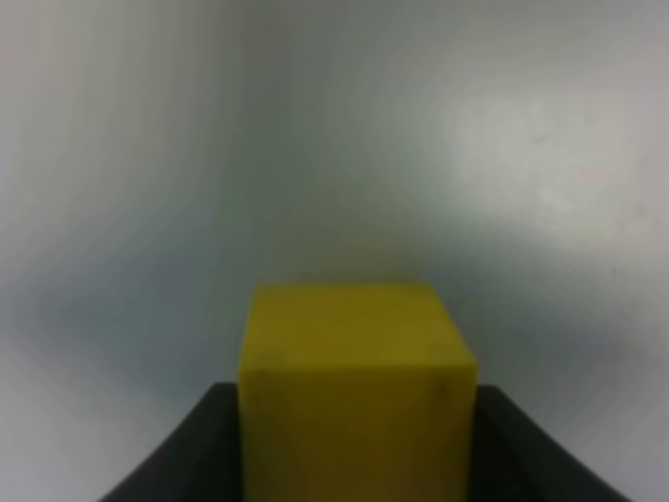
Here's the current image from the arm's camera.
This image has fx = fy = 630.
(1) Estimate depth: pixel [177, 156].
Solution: 150 millimeters from the camera.
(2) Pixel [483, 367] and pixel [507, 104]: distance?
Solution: Roughly 62 millimeters.
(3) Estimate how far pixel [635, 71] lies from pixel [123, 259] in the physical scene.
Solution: Close to 124 millimeters.
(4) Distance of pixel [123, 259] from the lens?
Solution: The depth is 161 millimeters.
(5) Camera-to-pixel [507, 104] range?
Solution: It's about 135 millimeters away.
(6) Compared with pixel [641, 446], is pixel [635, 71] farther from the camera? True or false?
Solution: false
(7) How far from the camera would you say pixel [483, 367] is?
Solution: The camera is 154 millimeters from pixel [483, 367].
